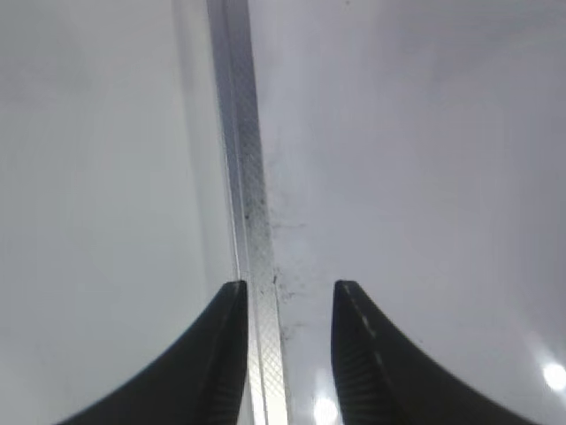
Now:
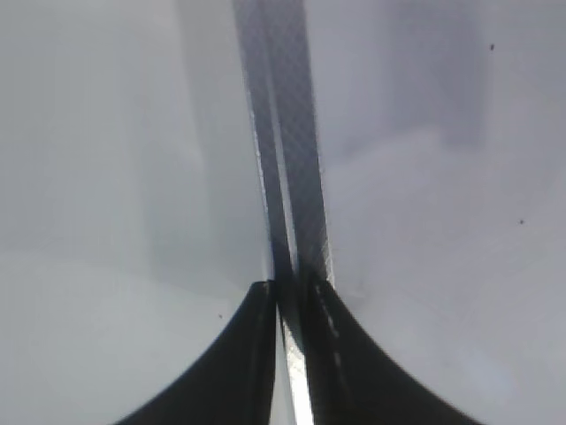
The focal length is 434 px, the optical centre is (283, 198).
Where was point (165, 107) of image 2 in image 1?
[157, 33]
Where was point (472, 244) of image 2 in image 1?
[357, 138]
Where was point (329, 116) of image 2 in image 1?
[265, 44]
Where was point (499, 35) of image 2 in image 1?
out of view
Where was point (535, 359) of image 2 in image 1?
[398, 221]
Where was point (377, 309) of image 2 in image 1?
[294, 180]
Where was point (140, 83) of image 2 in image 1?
[141, 15]
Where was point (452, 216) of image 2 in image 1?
[344, 118]
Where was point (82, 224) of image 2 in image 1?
[95, 111]
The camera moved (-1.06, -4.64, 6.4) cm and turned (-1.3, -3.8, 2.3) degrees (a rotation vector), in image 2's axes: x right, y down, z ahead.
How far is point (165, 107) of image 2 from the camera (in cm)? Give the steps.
Match in image 1: (157, 33)
Lens distortion: small
Without the rotation = (157, 33) rotated by (1.3, 3.8, -2.3) degrees = (180, 29)
Parallax in y = 29 - 107 = -78 px
Pixels from centre = 29 - 198 = -169 px
Depth = (focal length * move down - pixels from centre * move ahead) / parallax = (434 * (-4.64) - (-169) * 6.4) / (-78) = (-2013.76 - (-1081.6)) / (-78) = -932.16 / (-78) = 12.0 cm
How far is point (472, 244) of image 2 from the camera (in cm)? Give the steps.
Match in image 1: (357, 138)
Lens distortion: small
Without the rotation = (357, 138) rotated by (1.3, 3.8, -2.3) degrees = (385, 123)
Parallax in y = 123 - 244 = -121 px
Pixels from centre = 123 - 198 = -75 px
Depth = (focal length * move down - pixels from centre * move ahead) / parallax = (434 * (-4.64) - (-75) * 6.4) / (-121) = (-2013.76 - (-480)) / (-121) = -1533.76 / (-121) = 12.7 cm
